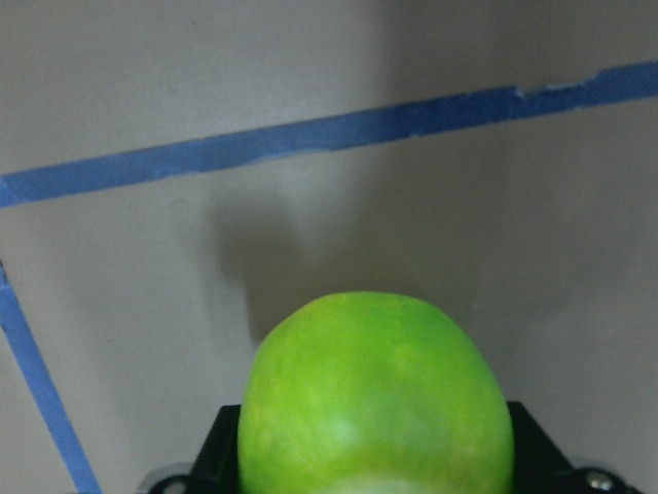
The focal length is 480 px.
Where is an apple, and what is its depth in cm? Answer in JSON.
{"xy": [371, 398], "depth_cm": 11.9}
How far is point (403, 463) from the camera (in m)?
0.114
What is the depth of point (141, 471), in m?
0.194
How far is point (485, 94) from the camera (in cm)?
13.9
